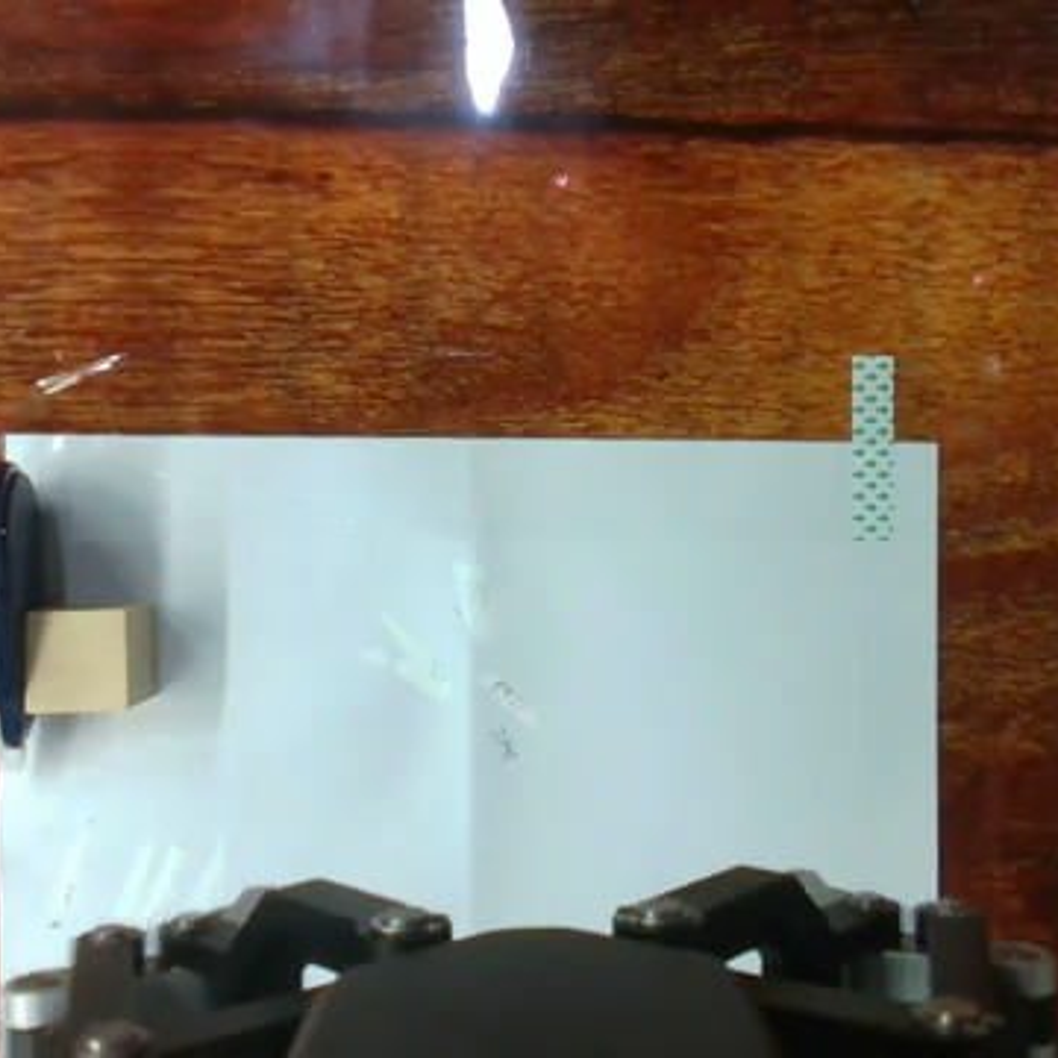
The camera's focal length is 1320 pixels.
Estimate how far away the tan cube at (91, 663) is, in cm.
38.4
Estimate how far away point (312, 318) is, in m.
0.425
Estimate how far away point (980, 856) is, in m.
0.427
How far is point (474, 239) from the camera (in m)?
0.426
